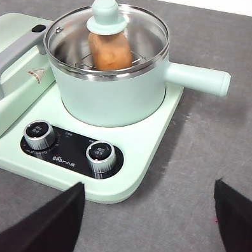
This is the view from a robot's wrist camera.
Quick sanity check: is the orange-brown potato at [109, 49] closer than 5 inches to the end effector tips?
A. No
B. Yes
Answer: A.
